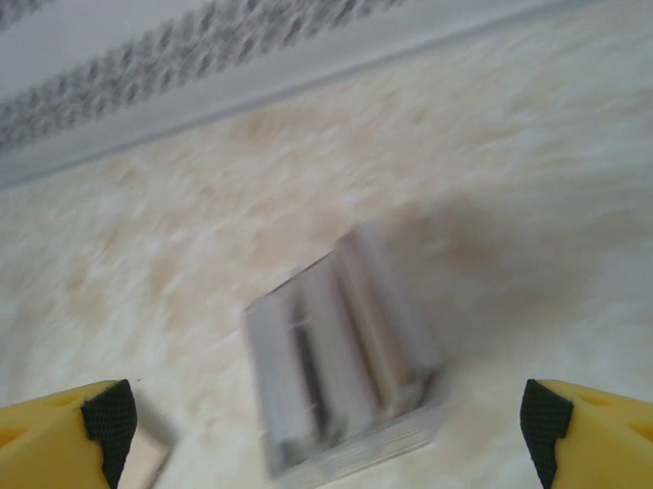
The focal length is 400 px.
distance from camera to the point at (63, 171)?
0.606 metres
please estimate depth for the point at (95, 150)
0.596 metres
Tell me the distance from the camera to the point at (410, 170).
0.321 metres
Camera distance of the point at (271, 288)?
0.320 metres
